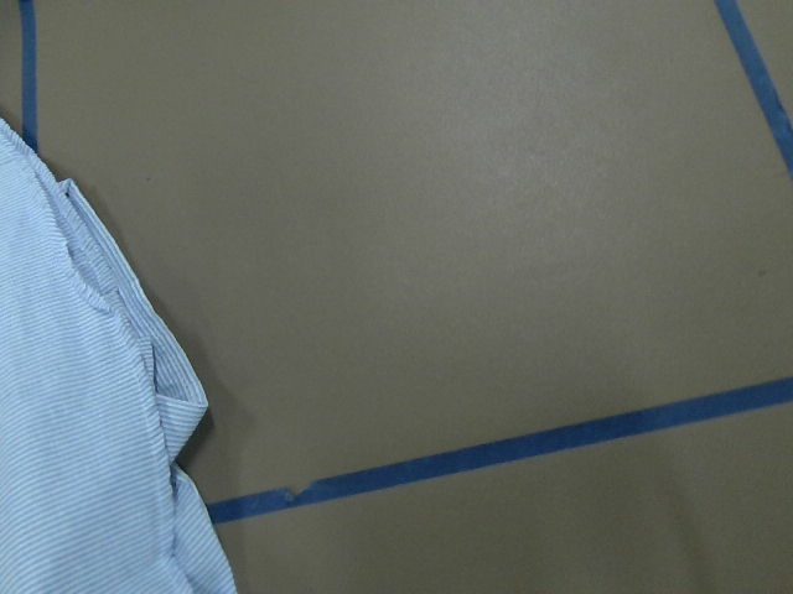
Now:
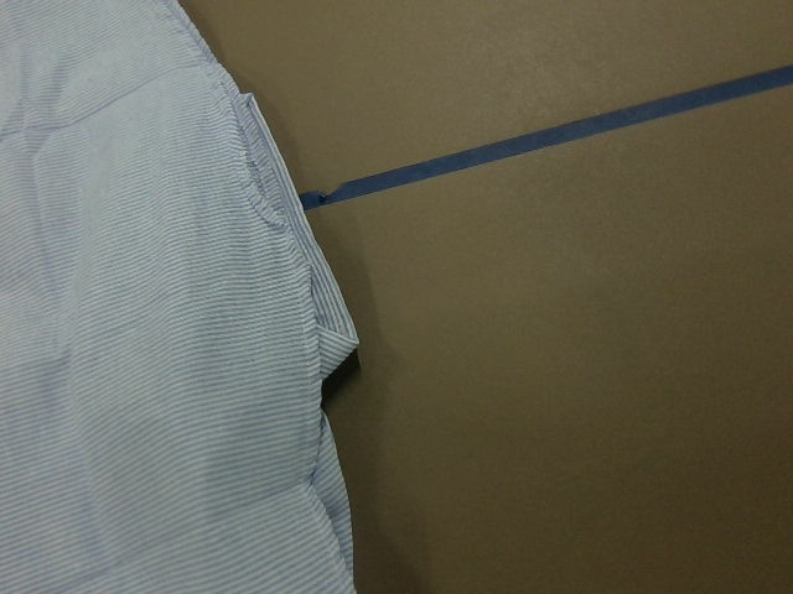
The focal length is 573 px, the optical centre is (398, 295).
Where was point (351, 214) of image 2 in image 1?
[322, 525]
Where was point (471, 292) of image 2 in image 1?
out of view
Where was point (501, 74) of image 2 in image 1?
[492, 356]
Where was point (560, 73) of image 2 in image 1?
[560, 360]
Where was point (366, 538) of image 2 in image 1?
out of view
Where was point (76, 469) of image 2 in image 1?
out of view
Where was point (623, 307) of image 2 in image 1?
out of view
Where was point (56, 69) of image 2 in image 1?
out of view
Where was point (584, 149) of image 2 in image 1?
[588, 463]
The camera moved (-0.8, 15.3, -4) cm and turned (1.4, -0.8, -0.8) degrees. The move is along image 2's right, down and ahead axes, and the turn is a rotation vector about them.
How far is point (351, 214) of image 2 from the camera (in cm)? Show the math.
Match in image 1: (322, 525)
Lens distortion: small
Corrected for the turn = (322, 525) rotated by (-1.4, 0.8, 0.8) degrees = (326, 540)
Disparity in y = 540 − 214 = 326 px
Pixels from centre = 540 − 295 = 245 px
Depth = (focal length × move down − pixels from centre × move ahead) ÷ disparity = (573 × 15.3 − 245 × (-4)) ÷ 326 = (8766.9 − (-980)) ÷ 326 = 9746.9 ÷ 326 = 29.9 cm
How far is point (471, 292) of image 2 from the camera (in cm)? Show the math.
Match in image 1: out of view, so can't triangulate
Depth by eye ≈ 27.5 cm
